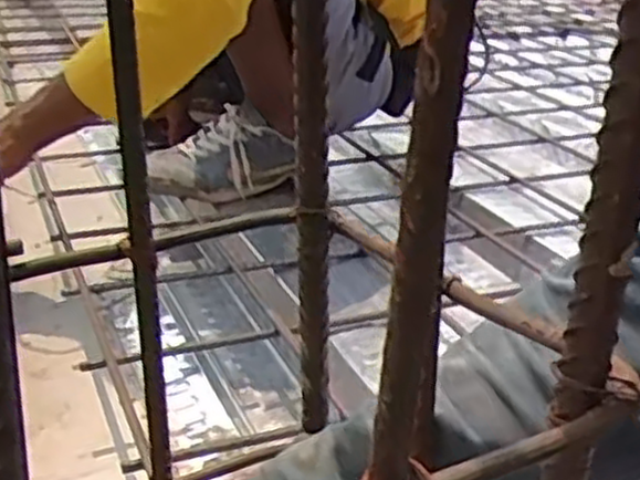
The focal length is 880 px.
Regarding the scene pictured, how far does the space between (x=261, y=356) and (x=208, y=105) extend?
0.541 meters

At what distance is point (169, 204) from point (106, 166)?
23.1cm

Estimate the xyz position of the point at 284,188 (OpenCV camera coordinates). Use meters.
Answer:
(-0.047, -0.068, 1.166)

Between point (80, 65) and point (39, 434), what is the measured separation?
1.169 ft

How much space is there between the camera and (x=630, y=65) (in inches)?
7.44

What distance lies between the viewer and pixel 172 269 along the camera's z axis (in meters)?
1.105

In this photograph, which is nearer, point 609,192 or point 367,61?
point 609,192

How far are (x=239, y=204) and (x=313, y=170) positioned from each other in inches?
30.28

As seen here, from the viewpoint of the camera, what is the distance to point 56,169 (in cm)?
128.6

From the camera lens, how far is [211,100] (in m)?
1.306

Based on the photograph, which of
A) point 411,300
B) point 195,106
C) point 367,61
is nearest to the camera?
point 411,300

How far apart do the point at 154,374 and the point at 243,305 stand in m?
0.518

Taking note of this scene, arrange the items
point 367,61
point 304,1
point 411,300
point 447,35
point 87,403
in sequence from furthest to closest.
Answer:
point 367,61, point 87,403, point 304,1, point 411,300, point 447,35

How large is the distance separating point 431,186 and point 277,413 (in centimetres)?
64.2

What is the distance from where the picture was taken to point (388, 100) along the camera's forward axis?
3.938 ft

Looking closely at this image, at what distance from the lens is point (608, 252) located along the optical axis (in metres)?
0.207

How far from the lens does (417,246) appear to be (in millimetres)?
178

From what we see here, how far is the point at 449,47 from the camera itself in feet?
0.525

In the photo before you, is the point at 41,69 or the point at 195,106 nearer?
the point at 195,106

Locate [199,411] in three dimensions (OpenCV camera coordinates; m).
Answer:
(-0.110, 0.158, 0.795)

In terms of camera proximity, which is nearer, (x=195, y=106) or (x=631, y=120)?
(x=631, y=120)

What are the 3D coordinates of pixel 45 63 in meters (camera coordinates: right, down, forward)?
(-0.586, -0.376, 1.905)

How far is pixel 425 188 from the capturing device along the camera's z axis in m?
0.172
